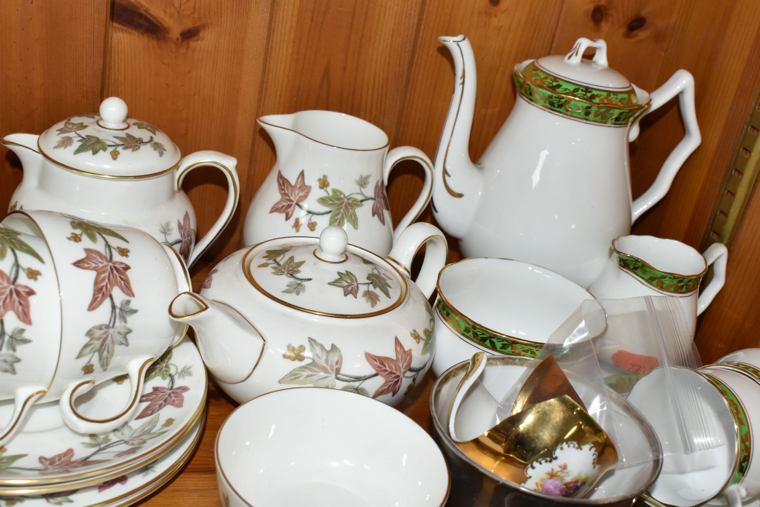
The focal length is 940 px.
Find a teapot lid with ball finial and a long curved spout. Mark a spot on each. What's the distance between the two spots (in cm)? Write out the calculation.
Teapot lid with ball finial: pixel (324, 276), depth ≈ 62.9 cm
Long curved spout: pixel (457, 147), depth ≈ 74.8 cm
Gap across the image ≈ 13.9 cm
Depth gap = 74.8 − 62.9 = 11.9 cm
Straight-line distance = √(gap across the image² + depth gap²) = √(13.9² + 11.9²) = 18.3 cm
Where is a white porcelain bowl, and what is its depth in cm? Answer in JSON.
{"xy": [498, 308], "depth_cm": 76.2}
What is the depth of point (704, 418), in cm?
59.3
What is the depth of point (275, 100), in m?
0.774
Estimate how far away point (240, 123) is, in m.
0.777
